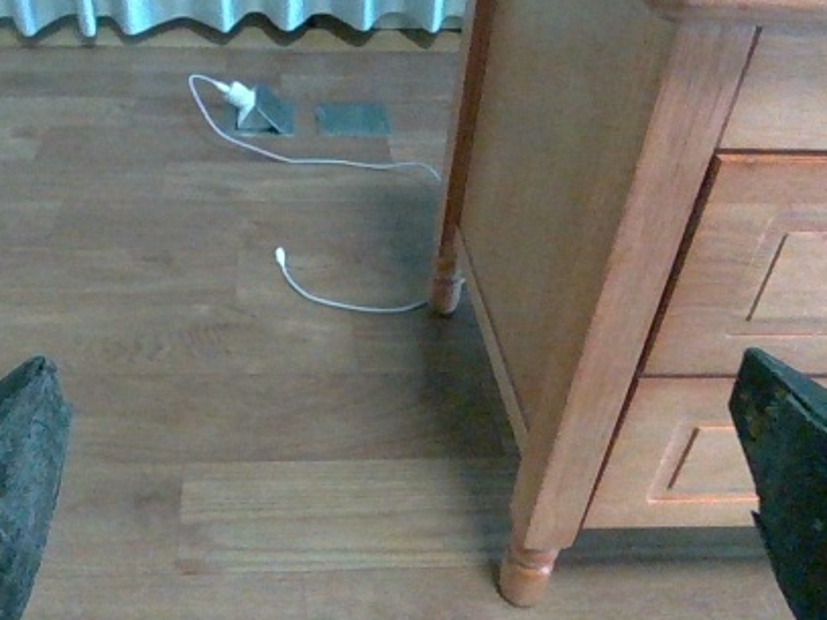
Measured sideways from the fingers, the position of the drawer at (x=823, y=259) is 27 cm to the right.
Moving straight along its axis, the tool tip reaches the level of the drawer at (x=823, y=259) after 29 cm.
